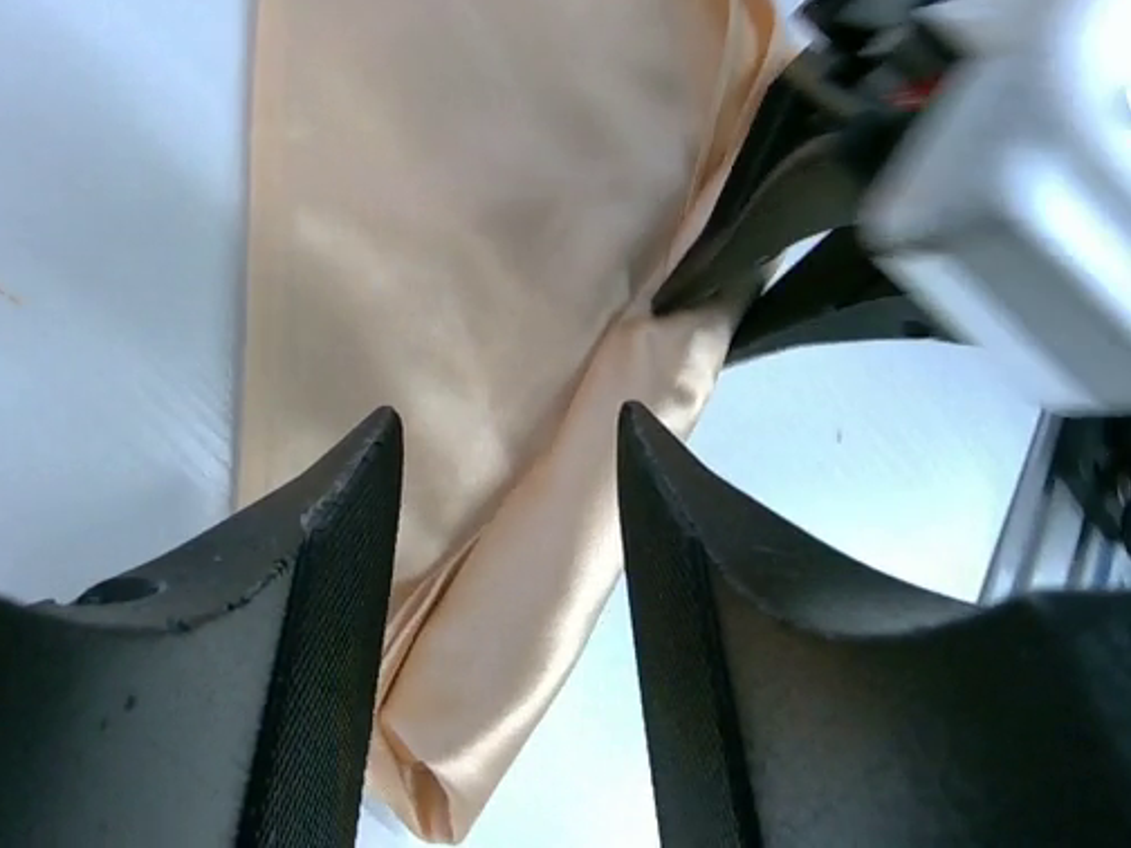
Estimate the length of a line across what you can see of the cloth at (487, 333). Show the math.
Physical size ≈ 13.3 cm
Edge pixels: (246, 284), (715, 380)
Size in pixels = √((715 − 246)² + (380 − 284)²) = 479 px
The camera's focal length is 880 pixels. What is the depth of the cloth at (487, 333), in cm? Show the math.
Distance = focal length × physical size ÷ size in pixels = 880 × 13.3 ÷ 479 = 24.4 cm
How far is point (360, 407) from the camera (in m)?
0.219
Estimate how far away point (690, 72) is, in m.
0.311
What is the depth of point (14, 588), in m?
0.172
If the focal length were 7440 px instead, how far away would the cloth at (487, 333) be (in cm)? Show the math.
Distance = focal length × physical size ÷ size in pixels = 7440 × 13.3 ÷ 479 = 206.6 cm
